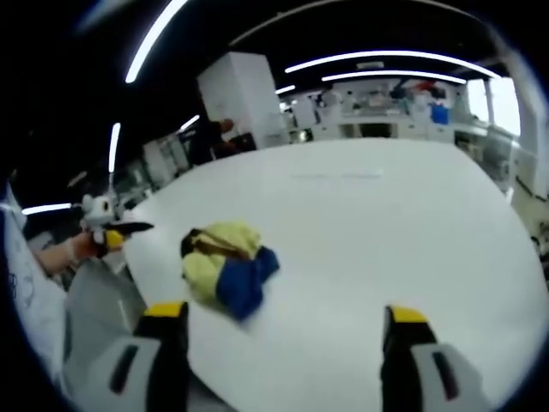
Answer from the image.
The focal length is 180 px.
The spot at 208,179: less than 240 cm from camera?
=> yes
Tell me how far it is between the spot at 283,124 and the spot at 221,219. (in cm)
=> 252.1 cm
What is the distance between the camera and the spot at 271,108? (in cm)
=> 289.4 cm
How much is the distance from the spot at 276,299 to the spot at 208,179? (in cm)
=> 94.9 cm
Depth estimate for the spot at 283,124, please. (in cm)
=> 249.7 cm
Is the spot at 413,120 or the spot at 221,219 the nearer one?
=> the spot at 221,219
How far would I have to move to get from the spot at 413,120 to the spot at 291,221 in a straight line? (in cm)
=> 235.5 cm
